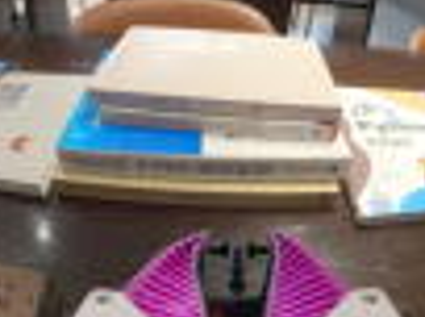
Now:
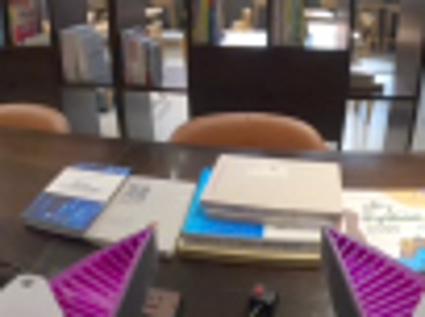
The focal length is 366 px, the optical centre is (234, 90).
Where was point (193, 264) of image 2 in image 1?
[83, 207]
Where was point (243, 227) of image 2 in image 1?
[166, 138]
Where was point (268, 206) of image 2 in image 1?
[212, 98]
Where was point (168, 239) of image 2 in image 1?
[42, 164]
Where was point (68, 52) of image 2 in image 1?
out of view
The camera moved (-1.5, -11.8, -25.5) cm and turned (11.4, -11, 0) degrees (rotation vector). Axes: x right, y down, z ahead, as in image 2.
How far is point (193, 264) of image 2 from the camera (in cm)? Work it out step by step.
Same point in image 1: (83, 207)
Lens distortion: too large to triangulate
Depth by eye ≈ 55.2 cm
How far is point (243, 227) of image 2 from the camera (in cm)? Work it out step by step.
Same point in image 1: (166, 138)
Lens distortion: too large to triangulate
Depth by eye ≈ 57.2 cm
